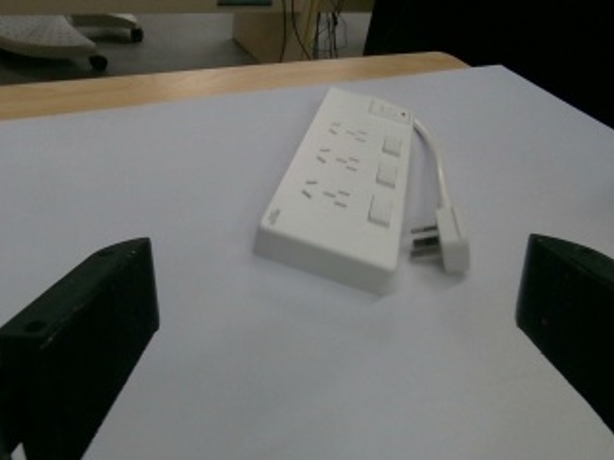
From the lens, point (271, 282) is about 24.9 centimetres away.
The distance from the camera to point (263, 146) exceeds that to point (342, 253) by 10.5 centimetres.
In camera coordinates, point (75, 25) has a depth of 179.5 centimetres.
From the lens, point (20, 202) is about 25.4 centimetres away.
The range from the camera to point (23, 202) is 25.5 centimetres.
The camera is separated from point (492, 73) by 58.9 centimetres.
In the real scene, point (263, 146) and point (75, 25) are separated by 193.7 centimetres, point to point.
